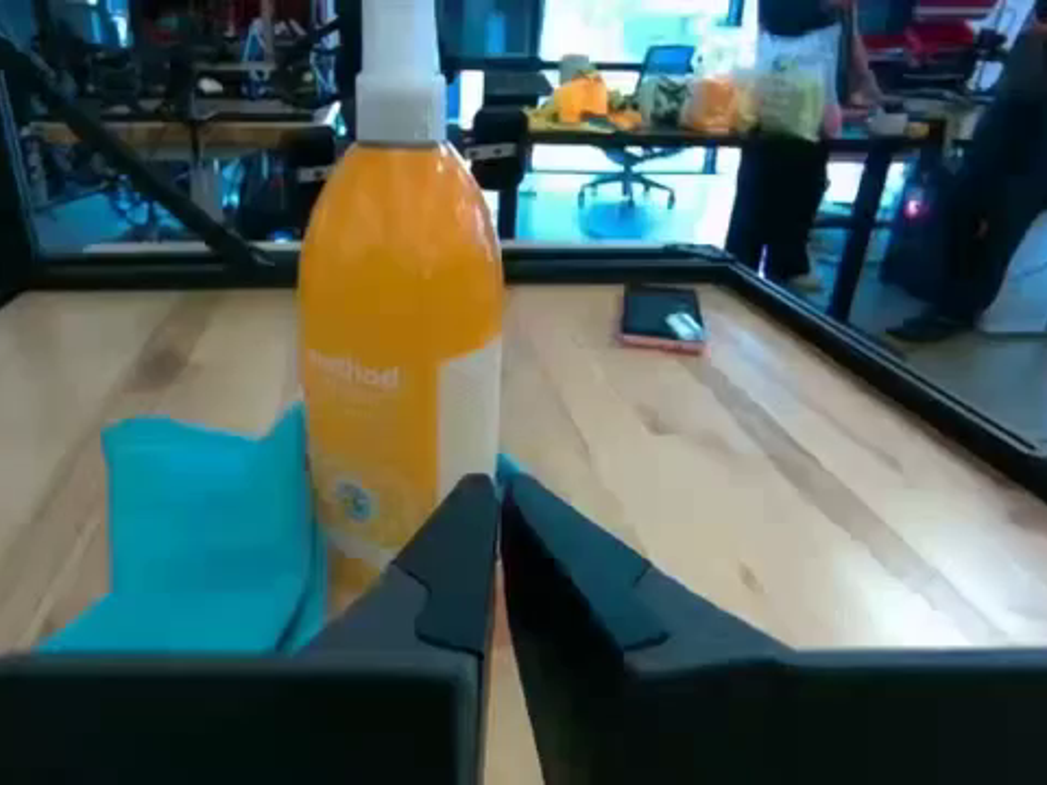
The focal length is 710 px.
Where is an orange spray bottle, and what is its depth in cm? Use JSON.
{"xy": [402, 295], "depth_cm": 25.6}
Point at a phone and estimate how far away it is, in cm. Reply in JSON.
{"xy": [659, 315], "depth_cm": 65.6}
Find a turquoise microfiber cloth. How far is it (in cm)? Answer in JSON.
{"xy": [219, 557], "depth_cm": 33.7}
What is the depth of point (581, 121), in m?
2.318
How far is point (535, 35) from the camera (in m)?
3.538
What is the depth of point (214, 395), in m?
0.506
